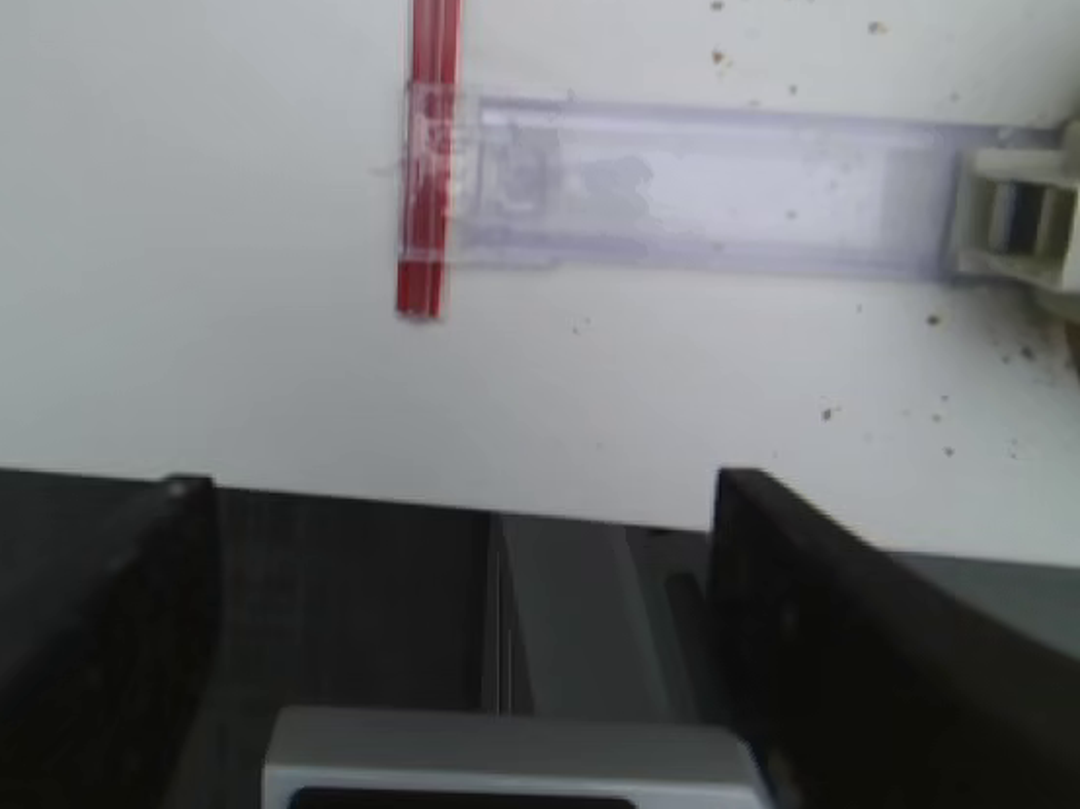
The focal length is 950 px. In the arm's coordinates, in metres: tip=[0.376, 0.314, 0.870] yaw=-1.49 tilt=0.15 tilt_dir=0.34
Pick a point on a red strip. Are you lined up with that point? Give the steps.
Red strip: pixel (431, 227)
Spot straight below the gripper: (475, 334)
Offset right in the image ≈ -0.010 m
Offset up in the image ≈ 0.026 m
Image right, in the arm's axes = (cos(yaw), sin(yaw)) = (cos(-1.49), sin(-1.49)) = (0.081, -0.997)
Image up, in the arm's axes = (-sin(yaw), cos(yaw)) = (0.997, 0.081)
Move = offset right × image right + offset up × image up = -0.010 × (0.081, -0.997) + 0.026 × (0.997, 0.081) = (0.025, 0.012) m
Target = tip + move = (0.376, 0.314) + (0.025, 0.012) = (0.401, 0.326) m
Distance to move = √(0.025² + 0.012²) = 0.028 m
Lined up (within 0.02 m)? 0.028 ≥ 0.02, so no
